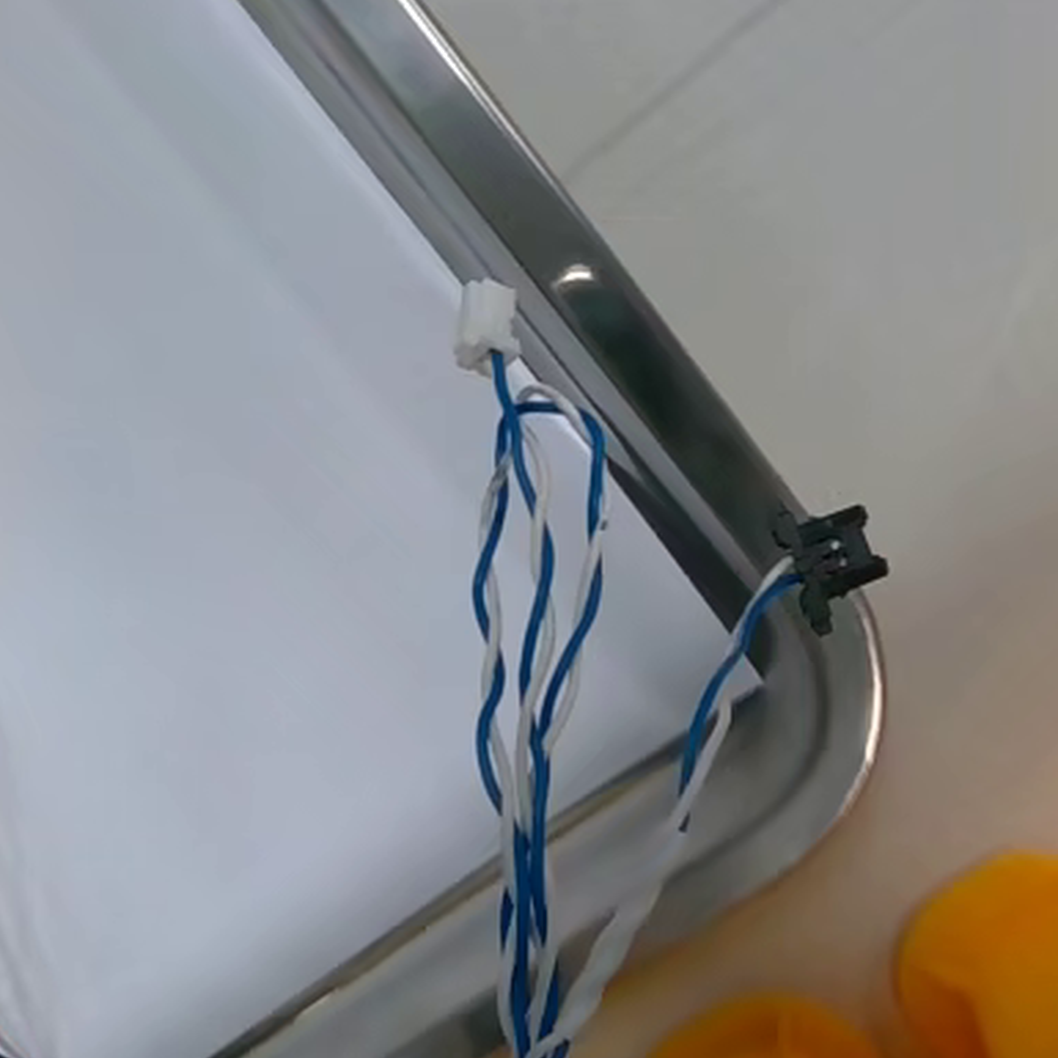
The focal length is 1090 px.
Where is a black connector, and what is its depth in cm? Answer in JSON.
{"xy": [831, 559], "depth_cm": 17.1}
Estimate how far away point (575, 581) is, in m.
0.20
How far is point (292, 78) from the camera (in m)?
0.19
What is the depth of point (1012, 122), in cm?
18.4
